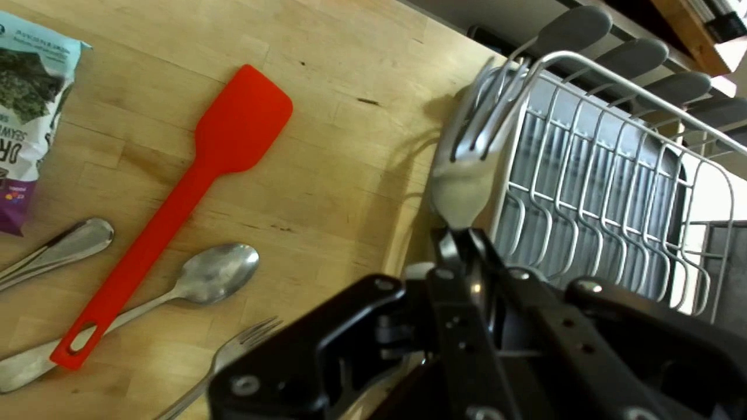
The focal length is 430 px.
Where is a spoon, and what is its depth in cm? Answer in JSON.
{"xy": [219, 270], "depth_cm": 33.9}
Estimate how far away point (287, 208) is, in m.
0.368
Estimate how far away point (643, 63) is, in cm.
34.8
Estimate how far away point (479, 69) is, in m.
0.440
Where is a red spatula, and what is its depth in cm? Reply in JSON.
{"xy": [245, 118], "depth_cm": 35.2}
